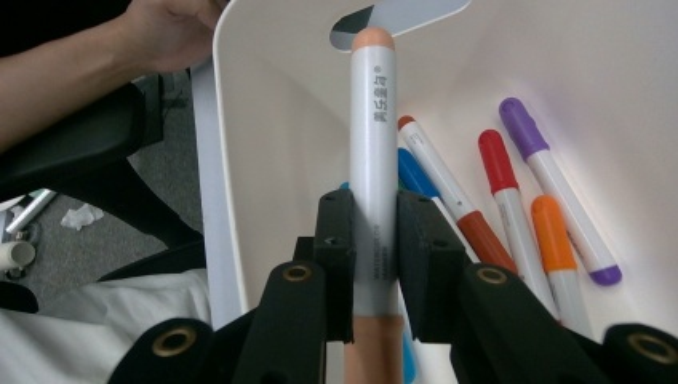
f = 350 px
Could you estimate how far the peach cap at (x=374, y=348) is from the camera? 9.1 centimeters
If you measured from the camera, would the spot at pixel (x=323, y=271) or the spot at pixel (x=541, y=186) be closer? The spot at pixel (x=323, y=271)
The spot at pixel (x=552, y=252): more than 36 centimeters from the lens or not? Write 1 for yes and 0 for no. 0
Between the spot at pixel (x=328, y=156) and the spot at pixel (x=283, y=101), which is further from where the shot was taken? The spot at pixel (x=328, y=156)
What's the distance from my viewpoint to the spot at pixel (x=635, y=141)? 18.0 centimeters
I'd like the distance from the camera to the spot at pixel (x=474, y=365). 6.6 centimeters
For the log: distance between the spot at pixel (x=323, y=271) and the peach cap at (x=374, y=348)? 3.4 centimeters
